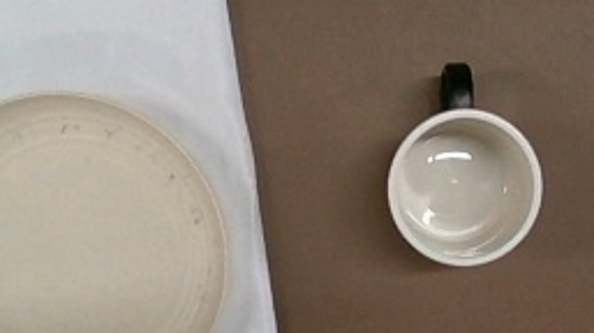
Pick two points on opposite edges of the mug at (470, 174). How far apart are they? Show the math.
Real size ≈ 10.3 cm
Edge pixels: (407, 138), (537, 213)
Apparent size = √((537 - 407)² + (213 - 138)²) = 150 px
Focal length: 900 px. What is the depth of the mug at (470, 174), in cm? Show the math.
Depth = focal length · real size / apparent size = 900 · 10.3 / 150 = 61.8 cm
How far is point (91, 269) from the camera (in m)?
0.633
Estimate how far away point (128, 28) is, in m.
0.610
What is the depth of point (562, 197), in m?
0.634
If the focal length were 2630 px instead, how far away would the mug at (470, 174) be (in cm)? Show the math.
Depth = focal length · real size / apparent size = 2630 · 10.3 / 150 = 180.6 cm
